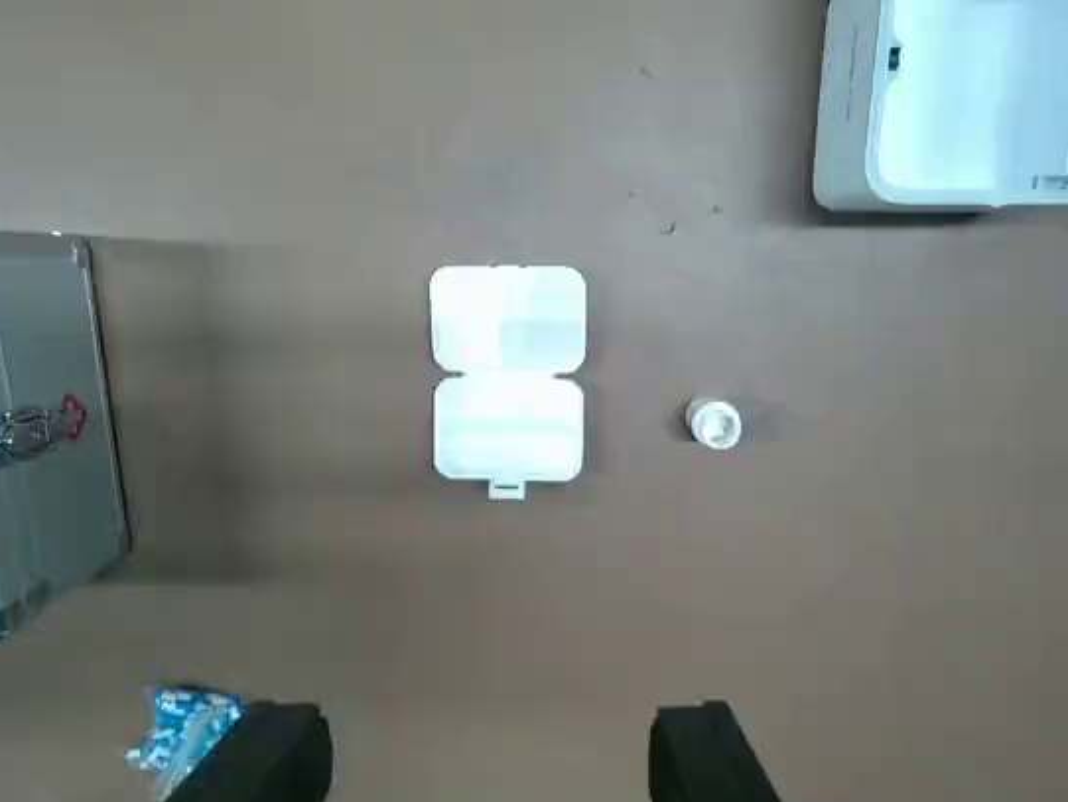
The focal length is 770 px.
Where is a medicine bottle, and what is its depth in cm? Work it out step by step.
Pixel: (714, 424)
Endpoints: (684, 415), (741, 430)
Size in pixels = sqrt((741 - 684)^2 + (430 - 415)^2) = 59 px
Physical size: about 4.1 cm
Distance = focal length * physical size / size in pixels = 770 * 4.1 / 59 = 53.5 cm
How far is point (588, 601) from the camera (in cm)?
61.9
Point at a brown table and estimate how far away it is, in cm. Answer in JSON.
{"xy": [554, 592], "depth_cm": 61.7}
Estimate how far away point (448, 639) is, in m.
0.63
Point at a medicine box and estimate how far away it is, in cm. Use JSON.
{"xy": [509, 375], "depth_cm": 55.6}
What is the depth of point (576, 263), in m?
0.55
